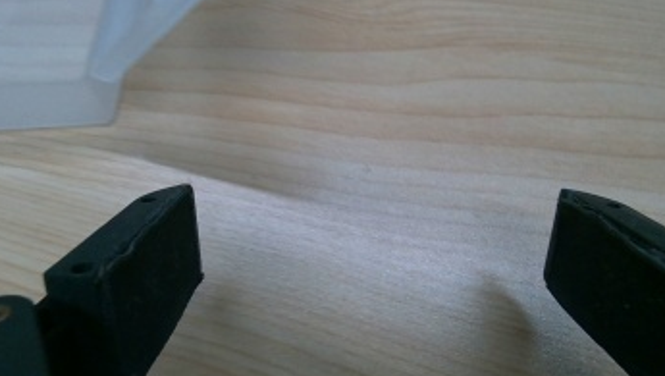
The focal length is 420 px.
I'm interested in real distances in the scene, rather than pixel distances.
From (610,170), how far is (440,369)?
0.082 meters

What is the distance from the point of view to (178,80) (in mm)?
142

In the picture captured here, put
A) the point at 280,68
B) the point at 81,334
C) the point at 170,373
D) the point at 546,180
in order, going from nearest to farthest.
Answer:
the point at 81,334, the point at 170,373, the point at 546,180, the point at 280,68

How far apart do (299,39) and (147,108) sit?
0.058 meters

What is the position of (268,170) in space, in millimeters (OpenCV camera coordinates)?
(-19, -5, 125)

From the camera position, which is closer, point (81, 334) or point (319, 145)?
point (81, 334)

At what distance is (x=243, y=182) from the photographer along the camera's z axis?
4.85 inches

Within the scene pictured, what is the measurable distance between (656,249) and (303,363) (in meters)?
0.074

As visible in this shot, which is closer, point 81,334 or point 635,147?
point 81,334

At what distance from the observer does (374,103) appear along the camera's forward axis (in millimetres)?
139

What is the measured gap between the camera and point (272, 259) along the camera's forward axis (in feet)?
0.367

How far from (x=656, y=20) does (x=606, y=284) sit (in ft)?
0.475

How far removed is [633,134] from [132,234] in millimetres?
149

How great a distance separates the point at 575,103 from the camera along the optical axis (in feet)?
0.462

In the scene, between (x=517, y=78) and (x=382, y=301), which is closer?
(x=382, y=301)

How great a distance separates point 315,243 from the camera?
114mm

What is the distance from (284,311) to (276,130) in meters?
0.057

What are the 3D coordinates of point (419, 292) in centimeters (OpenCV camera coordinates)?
(2.2, 2.7, 10.8)

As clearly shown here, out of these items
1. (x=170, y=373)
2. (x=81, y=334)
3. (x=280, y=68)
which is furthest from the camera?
(x=280, y=68)

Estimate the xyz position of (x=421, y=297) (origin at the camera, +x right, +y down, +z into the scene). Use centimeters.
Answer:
(2.3, 2.8, 10.7)

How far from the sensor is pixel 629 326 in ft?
0.226

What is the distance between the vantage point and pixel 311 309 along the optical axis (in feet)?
0.346

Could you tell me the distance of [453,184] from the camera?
0.407 feet
